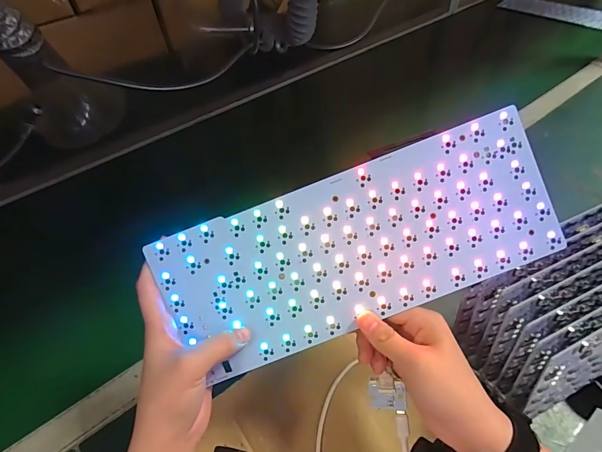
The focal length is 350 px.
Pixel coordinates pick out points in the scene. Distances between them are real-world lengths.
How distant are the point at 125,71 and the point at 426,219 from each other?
36.40 inches

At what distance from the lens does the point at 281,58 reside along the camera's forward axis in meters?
0.835

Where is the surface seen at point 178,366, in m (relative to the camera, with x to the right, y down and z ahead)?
(-0.084, 0.096, 0.241)

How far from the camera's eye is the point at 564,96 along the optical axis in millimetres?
697

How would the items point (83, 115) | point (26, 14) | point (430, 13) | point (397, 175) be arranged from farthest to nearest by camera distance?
point (430, 13)
point (26, 14)
point (83, 115)
point (397, 175)

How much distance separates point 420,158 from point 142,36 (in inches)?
35.60

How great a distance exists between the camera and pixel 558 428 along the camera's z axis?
0.345 meters

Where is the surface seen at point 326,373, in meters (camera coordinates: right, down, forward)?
(0.027, 0.159, 0.380)

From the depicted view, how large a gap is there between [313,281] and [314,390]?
155 mm

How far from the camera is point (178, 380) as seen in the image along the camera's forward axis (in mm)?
239

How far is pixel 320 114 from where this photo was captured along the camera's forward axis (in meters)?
1.188

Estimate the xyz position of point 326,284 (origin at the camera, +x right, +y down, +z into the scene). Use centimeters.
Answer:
(2.1, 4.7, 28.5)

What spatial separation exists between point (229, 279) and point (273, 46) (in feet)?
2.316

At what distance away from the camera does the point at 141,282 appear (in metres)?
0.280

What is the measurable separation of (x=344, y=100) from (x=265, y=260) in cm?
101.6

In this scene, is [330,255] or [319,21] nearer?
[330,255]

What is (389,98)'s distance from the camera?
1.183 m

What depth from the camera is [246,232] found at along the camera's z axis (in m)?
0.284

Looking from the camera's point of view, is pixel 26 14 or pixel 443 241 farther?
pixel 26 14

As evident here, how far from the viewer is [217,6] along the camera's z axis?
2.804 feet

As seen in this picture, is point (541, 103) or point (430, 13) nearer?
point (541, 103)

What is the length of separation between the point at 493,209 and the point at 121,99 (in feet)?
2.285

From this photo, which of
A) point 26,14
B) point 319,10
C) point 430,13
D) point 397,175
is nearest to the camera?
point 397,175
